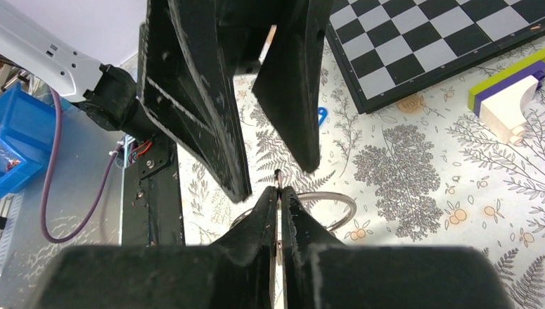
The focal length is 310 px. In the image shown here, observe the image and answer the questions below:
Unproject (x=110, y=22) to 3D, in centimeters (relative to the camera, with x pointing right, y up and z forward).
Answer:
(-37.7, 30.5, 71.2)

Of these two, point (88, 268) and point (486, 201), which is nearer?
point (88, 268)

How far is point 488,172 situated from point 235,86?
1.272 feet

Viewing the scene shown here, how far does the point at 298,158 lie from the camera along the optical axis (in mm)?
187

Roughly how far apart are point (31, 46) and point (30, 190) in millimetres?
482

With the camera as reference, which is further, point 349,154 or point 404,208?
point 349,154

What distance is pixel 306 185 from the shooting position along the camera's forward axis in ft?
1.233

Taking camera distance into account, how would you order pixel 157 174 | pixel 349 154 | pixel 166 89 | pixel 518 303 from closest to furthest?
pixel 166 89
pixel 518 303
pixel 349 154
pixel 157 174

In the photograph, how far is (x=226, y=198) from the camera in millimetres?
430

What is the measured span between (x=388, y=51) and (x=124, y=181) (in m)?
0.487

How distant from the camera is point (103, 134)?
26.73 inches

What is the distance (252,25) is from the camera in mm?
169

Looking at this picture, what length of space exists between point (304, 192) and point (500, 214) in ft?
0.652

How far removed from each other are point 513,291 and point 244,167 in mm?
252

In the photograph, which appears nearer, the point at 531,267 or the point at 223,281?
the point at 223,281

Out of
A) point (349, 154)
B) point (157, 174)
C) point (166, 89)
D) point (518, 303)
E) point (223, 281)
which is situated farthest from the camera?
point (157, 174)

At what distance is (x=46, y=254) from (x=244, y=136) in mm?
456

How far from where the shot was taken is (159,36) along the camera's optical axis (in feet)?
0.471

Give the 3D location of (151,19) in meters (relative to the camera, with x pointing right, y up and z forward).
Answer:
(-0.054, 0.060, 0.136)

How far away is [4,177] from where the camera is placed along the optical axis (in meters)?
0.694

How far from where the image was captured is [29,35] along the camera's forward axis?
0.386m

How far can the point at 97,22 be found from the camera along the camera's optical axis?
0.704m

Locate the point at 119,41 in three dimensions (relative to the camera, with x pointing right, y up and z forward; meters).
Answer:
(-0.375, 0.278, 0.752)
